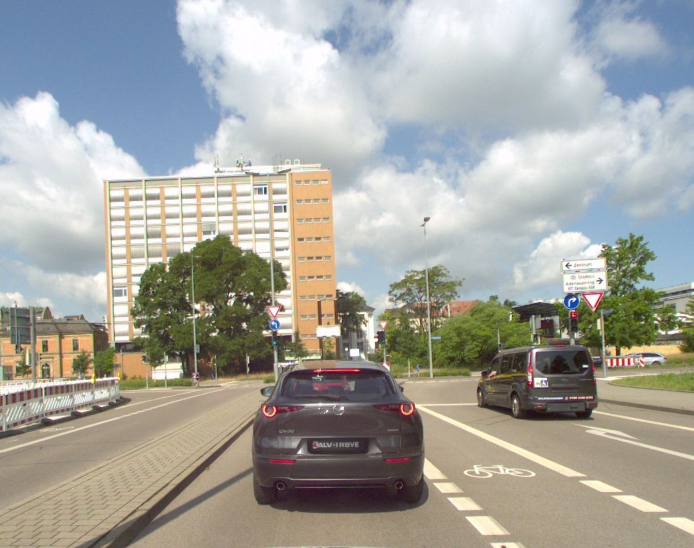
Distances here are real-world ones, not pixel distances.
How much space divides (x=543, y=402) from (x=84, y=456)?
9.94 metres

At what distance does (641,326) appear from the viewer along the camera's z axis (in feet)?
171

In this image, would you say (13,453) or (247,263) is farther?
(247,263)

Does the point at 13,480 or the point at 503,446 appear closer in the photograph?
the point at 13,480

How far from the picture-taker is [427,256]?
41214mm

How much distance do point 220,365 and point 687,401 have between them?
56.6 metres

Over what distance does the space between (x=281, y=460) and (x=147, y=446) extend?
4.49 meters

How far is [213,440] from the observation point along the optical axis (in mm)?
8457

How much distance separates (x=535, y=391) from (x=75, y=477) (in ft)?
33.0

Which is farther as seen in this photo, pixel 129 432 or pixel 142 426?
pixel 142 426

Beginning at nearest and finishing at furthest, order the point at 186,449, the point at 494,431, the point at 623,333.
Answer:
the point at 186,449 → the point at 494,431 → the point at 623,333

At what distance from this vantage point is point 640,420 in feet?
39.0

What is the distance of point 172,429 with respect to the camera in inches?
434

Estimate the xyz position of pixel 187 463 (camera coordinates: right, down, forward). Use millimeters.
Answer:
(-2243, 2584, 6501)

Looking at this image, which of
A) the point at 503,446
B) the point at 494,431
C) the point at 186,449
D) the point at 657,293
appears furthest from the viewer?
the point at 657,293

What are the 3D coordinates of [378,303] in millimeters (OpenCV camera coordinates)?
(1774, 1920, 31535)

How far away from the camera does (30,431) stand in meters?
12.3

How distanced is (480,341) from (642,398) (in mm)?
41181

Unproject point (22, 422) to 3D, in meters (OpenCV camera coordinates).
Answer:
(-8.85, 3.93, 12.43)

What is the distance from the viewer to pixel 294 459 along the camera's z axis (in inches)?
175

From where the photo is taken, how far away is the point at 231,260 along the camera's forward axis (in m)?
66.2

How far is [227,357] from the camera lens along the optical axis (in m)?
64.1

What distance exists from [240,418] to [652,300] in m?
59.4
